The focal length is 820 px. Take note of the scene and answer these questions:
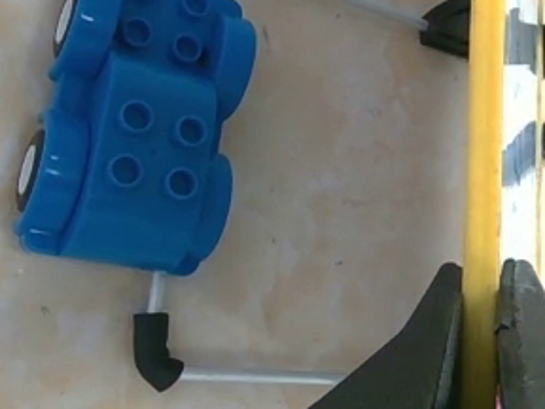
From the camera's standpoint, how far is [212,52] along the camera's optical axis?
280 mm

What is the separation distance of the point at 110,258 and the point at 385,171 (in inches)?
4.58

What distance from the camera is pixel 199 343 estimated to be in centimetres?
29.1

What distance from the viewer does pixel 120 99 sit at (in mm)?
252

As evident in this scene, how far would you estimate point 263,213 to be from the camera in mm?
306

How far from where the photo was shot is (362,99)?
1.080ft

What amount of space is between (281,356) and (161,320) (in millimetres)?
47

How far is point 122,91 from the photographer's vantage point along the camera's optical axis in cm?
25.3

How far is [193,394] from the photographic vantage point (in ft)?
0.946

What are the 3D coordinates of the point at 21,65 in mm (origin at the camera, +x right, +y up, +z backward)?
(-74, 43, -277)

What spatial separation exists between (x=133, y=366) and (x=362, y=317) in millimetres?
86

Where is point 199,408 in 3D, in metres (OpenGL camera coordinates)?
(-0.022, -0.068, -0.289)

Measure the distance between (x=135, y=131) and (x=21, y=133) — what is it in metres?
0.045

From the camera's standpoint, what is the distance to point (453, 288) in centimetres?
13.2

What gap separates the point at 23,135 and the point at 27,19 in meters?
0.037

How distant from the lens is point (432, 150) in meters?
0.342

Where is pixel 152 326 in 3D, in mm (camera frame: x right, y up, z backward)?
(-35, -38, -278)
